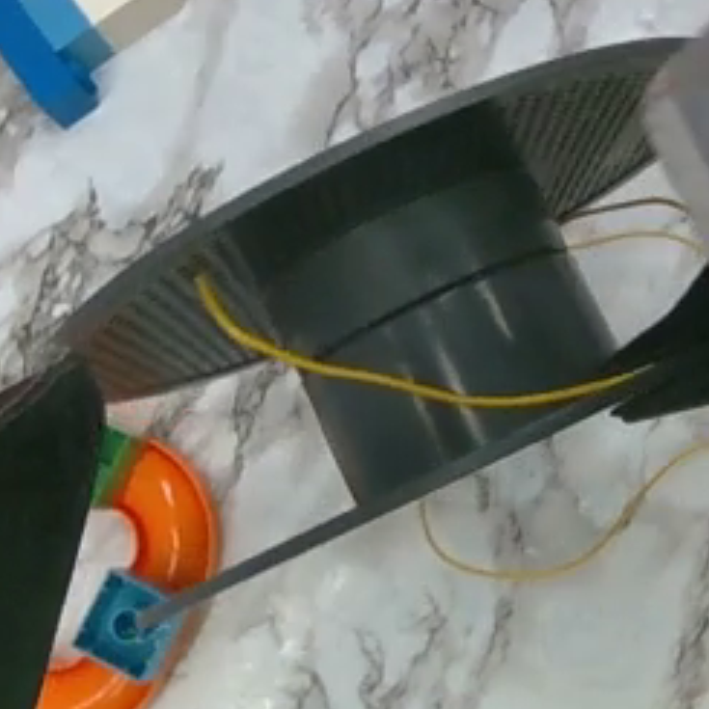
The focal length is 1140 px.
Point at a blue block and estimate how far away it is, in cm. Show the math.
Position in the image: (108, 638)
Edge pixels: (109, 667), (151, 588)
Span in pixels = sqrt((151 - 109)^2 + (667 - 588)^2) = 89 px
True span: about 3.2 cm
Depth = focal length * true span / span in pixels = 1140 * 3.2 / 89 = 41.0 cm
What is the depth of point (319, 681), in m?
0.454
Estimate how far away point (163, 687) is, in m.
0.454
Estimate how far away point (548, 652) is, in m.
0.454
